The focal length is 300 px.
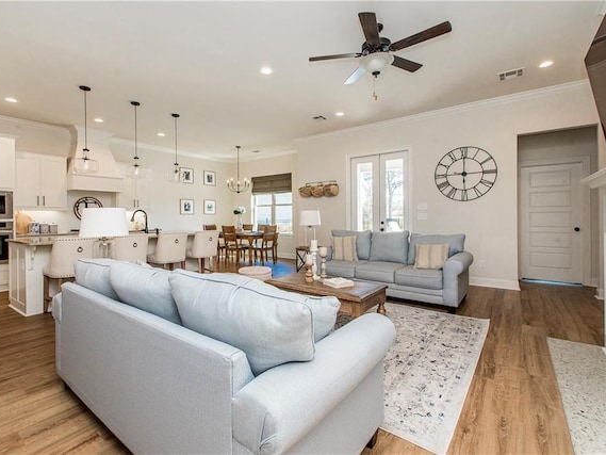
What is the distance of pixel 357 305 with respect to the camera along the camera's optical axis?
8.87ft

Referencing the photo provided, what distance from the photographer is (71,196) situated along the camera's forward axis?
5.67 metres

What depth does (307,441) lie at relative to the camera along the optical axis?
3.39ft

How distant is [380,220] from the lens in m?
5.78

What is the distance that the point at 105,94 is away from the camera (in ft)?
13.4

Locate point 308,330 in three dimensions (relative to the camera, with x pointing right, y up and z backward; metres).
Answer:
(0.02, -0.34, -1.01)

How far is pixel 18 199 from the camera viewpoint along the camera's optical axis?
4884mm

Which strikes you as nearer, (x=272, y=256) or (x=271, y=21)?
(x=271, y=21)

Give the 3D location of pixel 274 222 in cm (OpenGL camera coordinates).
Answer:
(-82, 15, -844)

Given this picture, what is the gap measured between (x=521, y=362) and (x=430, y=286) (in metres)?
1.25

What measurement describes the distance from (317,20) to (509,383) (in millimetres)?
3220

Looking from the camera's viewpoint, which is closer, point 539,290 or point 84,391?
point 84,391

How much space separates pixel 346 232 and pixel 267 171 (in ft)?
13.9

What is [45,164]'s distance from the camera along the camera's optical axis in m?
5.16

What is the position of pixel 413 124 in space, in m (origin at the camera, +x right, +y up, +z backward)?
(1.93, 1.81, -5.37)

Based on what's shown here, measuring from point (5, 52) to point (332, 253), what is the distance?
4.52 m

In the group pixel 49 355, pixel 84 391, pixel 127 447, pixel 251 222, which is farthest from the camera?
pixel 251 222

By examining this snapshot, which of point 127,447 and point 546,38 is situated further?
point 546,38

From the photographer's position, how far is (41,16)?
2502mm

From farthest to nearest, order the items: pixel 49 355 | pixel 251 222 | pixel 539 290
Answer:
1. pixel 251 222
2. pixel 539 290
3. pixel 49 355

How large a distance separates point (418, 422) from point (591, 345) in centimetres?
208

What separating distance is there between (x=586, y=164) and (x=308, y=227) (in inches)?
188

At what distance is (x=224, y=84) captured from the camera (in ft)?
12.7
